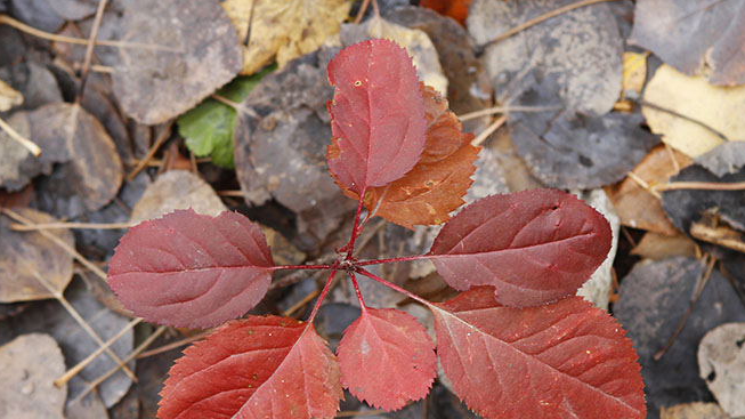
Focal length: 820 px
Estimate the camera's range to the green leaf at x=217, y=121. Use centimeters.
29.4 cm
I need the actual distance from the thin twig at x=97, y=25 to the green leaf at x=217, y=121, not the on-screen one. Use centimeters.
5.7 cm
